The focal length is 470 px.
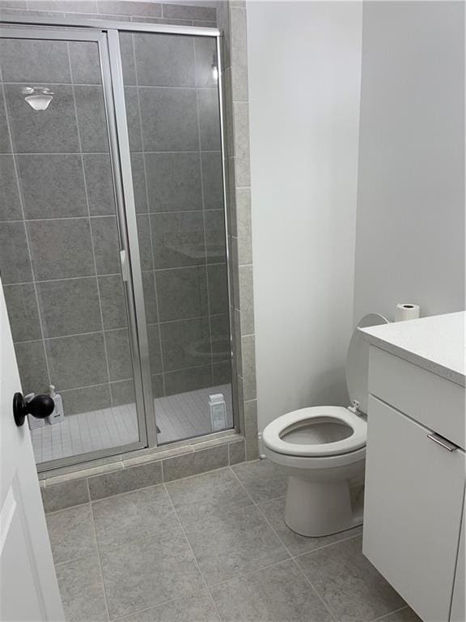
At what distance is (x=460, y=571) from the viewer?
1.15 meters

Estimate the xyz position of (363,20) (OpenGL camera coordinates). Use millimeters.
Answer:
(569, 1263, -2055)

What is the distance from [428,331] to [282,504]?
1119mm

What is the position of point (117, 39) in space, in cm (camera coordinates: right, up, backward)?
(-46, 107, -187)

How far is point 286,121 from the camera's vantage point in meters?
2.09

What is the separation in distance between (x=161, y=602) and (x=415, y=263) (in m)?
1.59

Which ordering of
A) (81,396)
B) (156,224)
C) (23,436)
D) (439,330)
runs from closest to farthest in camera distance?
(23,436) → (439,330) → (156,224) → (81,396)

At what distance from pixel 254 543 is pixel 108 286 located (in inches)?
52.6

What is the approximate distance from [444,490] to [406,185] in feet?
4.07

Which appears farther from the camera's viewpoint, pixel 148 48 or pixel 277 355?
pixel 277 355

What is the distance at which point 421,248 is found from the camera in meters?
1.91

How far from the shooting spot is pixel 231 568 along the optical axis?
5.73 ft

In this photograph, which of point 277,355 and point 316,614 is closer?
point 316,614

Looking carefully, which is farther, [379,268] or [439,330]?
[379,268]

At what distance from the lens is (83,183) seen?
223 cm

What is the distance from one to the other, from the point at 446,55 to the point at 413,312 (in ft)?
3.06

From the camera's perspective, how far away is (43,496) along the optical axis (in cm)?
206

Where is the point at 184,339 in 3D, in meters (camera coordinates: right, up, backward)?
(-0.24, -0.14, -2.32)

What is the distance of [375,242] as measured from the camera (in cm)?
220

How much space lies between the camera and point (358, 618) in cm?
153

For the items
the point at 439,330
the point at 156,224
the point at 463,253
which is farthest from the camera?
the point at 156,224

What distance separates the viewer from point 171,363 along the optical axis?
2328mm

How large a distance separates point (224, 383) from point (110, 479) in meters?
0.70
